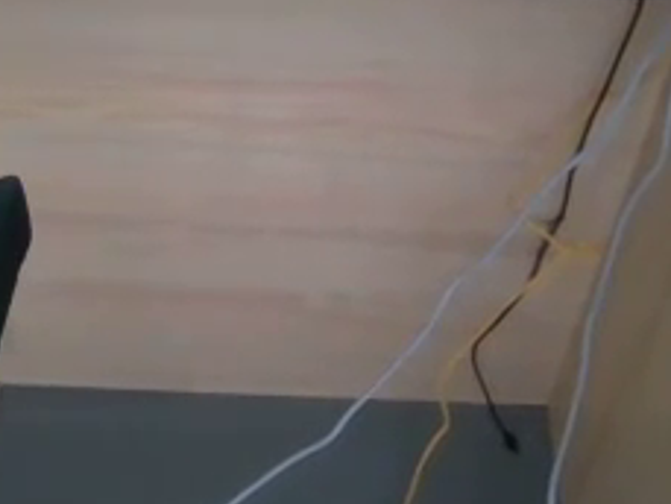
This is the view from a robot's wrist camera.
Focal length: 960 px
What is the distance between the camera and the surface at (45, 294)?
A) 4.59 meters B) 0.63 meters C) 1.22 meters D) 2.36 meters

C

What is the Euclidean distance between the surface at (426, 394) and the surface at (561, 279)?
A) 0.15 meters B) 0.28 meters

B

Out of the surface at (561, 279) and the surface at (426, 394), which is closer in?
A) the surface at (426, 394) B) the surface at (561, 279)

B

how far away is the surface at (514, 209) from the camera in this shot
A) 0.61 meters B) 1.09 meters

B

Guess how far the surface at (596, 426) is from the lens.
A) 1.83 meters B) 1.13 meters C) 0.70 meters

B

